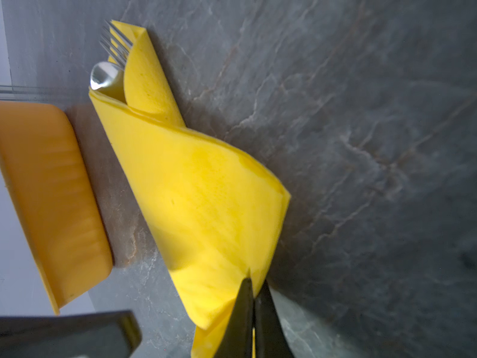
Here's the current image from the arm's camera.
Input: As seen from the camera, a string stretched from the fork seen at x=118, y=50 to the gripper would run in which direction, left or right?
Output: right
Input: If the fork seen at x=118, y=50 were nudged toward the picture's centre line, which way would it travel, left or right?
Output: right
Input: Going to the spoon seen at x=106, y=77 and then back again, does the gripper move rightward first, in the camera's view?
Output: no
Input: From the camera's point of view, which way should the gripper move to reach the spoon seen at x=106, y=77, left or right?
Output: left
